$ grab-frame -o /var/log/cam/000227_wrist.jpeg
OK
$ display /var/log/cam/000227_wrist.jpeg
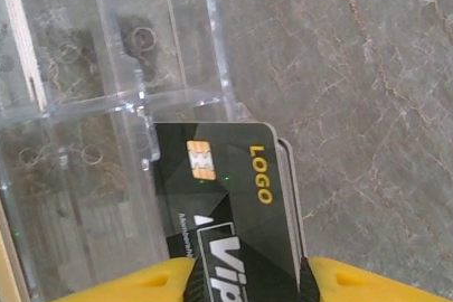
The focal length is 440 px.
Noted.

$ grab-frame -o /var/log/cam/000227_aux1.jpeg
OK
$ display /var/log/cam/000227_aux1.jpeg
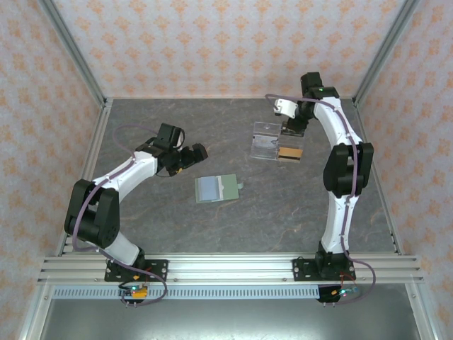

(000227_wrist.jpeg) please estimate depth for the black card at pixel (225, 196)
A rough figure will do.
5 inches
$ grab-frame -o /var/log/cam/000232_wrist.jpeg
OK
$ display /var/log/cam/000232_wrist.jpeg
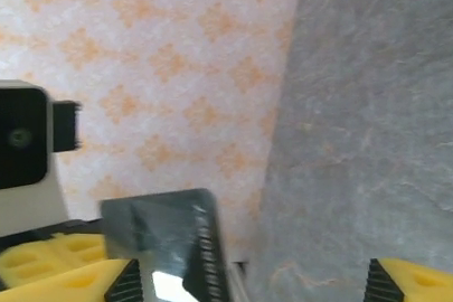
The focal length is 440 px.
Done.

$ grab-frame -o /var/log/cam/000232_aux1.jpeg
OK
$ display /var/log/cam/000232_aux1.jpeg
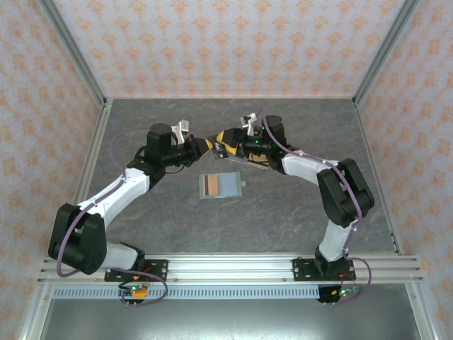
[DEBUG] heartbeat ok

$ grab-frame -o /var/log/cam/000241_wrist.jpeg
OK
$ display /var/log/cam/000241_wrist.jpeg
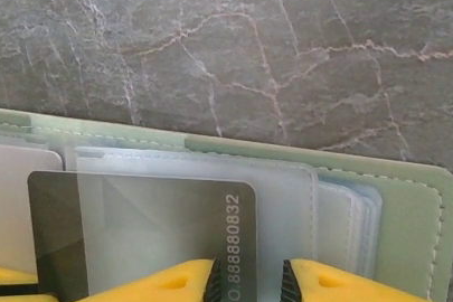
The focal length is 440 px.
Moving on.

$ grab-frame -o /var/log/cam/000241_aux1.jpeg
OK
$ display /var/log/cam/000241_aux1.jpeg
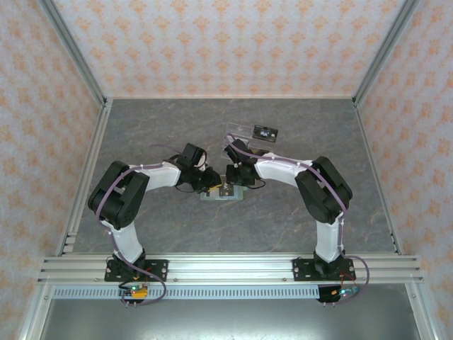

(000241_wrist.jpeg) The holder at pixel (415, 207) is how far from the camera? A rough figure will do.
3 inches
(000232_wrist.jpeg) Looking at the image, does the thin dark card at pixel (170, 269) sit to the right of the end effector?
No
